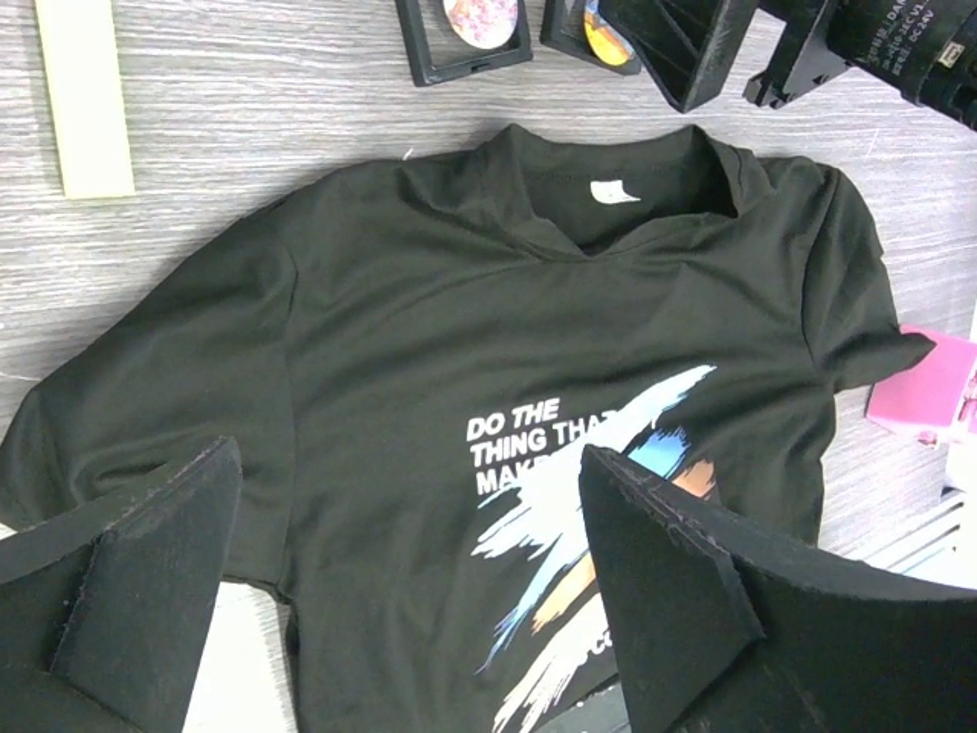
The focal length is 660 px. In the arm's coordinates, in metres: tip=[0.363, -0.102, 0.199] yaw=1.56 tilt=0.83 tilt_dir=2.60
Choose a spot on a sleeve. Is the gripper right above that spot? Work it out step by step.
Sleeve: pixel (177, 381)
Where the gripper would land: (229, 351)
Offset right in the picture ≈ -0.023 m
Offset up in the picture ≈ -0.010 m
Picture right, in the arm's axes = (cos(yaw), sin(yaw)) = (cos(1.56), sin(1.56)) = (0.011, 1.000)
Picture up, in the arm's axes = (-sin(yaw), cos(yaw)) = (-1.000, 0.011)
Move = offset right × picture right + offset up × picture up = -0.023 × (0.011, 1.000) + (-0.010) × (-1.000, 0.011) = (0.010, -0.023) m
Goal = tip + move = (0.363, -0.102) + (0.010, -0.023) = (0.373, -0.125) m
Length of the move = √(0.010² + (-0.023)²) = 0.025 m
Lined up (within 0.02 m)? 0.025 ≥ 0.02, so no
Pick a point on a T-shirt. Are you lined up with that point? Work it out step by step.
T-shirt: pixel (515, 301)
Where the gripper would land: (229, 351)
Offset right in the picture ≈ 0.167 m
Offset up in the picture ≈ 0.014 m
Picture right, in the arm's axes = (cos(yaw), sin(yaw)) = (cos(1.56), sin(1.56)) = (0.011, 1.000)
Picture up, in the arm's axes = (-sin(yaw), cos(yaw)) = (-1.000, 0.011)
Move = offset right × picture right + offset up × picture up = 0.167 × (0.011, 1.000) + 0.014 × (-1.000, 0.011) = (-0.012, 0.167) m
Goal = tip + move = (0.363, -0.102) + (-0.012, 0.167) = (0.351, 0.065) m
Length of the move = √((-0.012)² + 0.167²) = 0.167 m
Lined up (within 0.02 m)? 0.167 ≥ 0.02, so no
